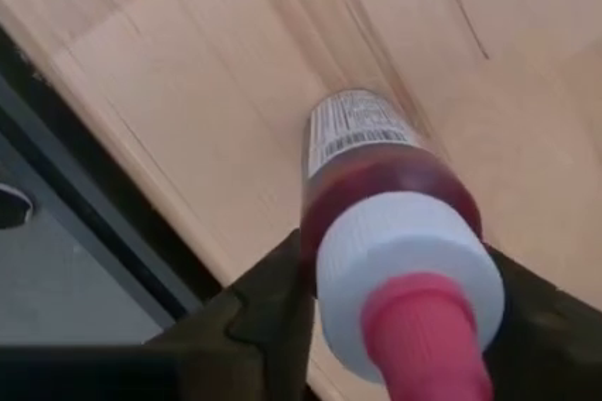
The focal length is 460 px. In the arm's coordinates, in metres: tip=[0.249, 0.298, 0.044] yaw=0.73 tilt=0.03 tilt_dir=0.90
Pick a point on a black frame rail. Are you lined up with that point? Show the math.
Black frame rail: at (62, 184)
Spot straight below the gripper: (371, 166)
Gap right in the image ≈ -0.108 m
Gap up in the image ≈ -0.005 m
Image right, in the arm's axes = (cos(yaw), sin(yaw)) = (cos(0.73), sin(0.73)) = (0.745, 0.667)
Image up, in the arm's axes = (-sin(yaw), cos(yaw)) = (-0.667, 0.745)
Move = gap right · image right + gap up · image up = -0.108 · (0.745, 0.667) + (-0.005) · (-0.667, 0.745) = (-0.077, -0.076) m
Goal = tip + move = (0.249, 0.298) + (-0.077, -0.076) = (0.172, 0.222) m
Length of the move = √((-0.077)² + (-0.076)²) = 0.108 m
Lined up (within 0.02 m)? 0.108 ≥ 0.02, so no
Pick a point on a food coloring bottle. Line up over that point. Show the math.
Food coloring bottle: at (380, 184)
Spot straight below the gripper: (371, 166)
Gap right in the image ≈ -0.005 m
Gap up in the image ≈ 0.025 m, ignoring height (the point only appears below the landing spot because of the viewpoint)
Image right, in the arm's axes = (cos(yaw), sin(yaw)) = (cos(0.73), sin(0.73)) = (0.745, 0.667)
Image up, in the arm's axes = (-sin(yaw), cos(yaw)) = (-0.667, 0.745)
Move = gap right · image right + gap up · image up = -0.005 · (0.745, 0.667) + 0.025 · (-0.667, 0.745) = (-0.020, 0.015) m
Goal = tip + move = (0.249, 0.298) + (-0.020, 0.015) = (0.229, 0.313) m
Length of the move = √((-0.020)² + 0.015²) = 0.025 m
Lined up already (within 0.02 m)? 0.025 ≥ 0.02, so no
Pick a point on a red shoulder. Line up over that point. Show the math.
Red shoulder: at (314, 237)
Spot straight below the gripper: (371, 166)
Gap right in the image ≈ -0.017 m
Gap up in the image ≈ 0.015 m, ignoring height (the point only appears below the landing spot because of the viewpoint)
Image right, in the arm's axes = (cos(yaw), sin(yaw)) = (cos(0.73), sin(0.73)) = (0.745, 0.667)
Image up, in the arm's axes = (-sin(yaw), cos(yaw)) = (-0.667, 0.745)
Move = gap right · image right + gap up · image up = -0.017 · (0.745, 0.667) + 0.015 · (-0.667, 0.745) = (-0.023, 0.000) m
Goal = tip + move = (0.249, 0.298) + (-0.023, 0.000) = (0.226, 0.298) m
Length of the move = √((-0.023)² + 0.000²) = 0.023 m
Lined up already (within 0.02 m)? 0.023 ≥ 0.02, so no
